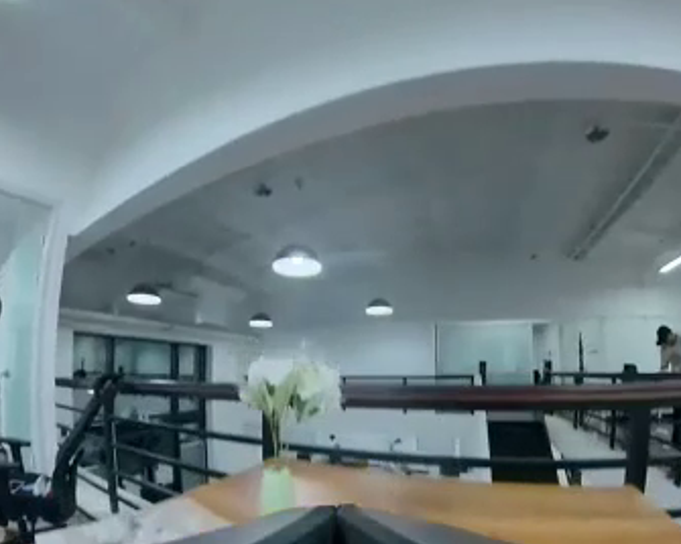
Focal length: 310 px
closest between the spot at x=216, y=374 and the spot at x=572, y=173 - the spot at x=572, y=173
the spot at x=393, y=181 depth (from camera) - 402 cm
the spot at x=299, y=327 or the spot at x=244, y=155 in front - the spot at x=244, y=155
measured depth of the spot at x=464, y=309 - 617 cm
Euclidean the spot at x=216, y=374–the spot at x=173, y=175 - 653 cm
